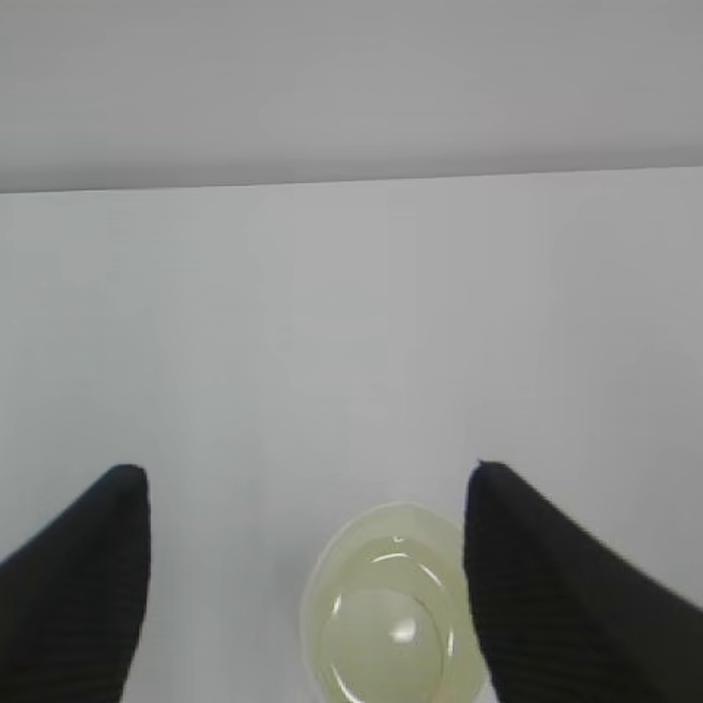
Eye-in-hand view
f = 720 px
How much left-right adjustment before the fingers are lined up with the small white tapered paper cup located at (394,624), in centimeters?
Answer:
right by 4.0
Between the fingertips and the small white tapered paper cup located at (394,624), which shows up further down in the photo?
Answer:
the small white tapered paper cup located at (394,624)
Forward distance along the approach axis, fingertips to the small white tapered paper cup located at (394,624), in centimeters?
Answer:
14.4
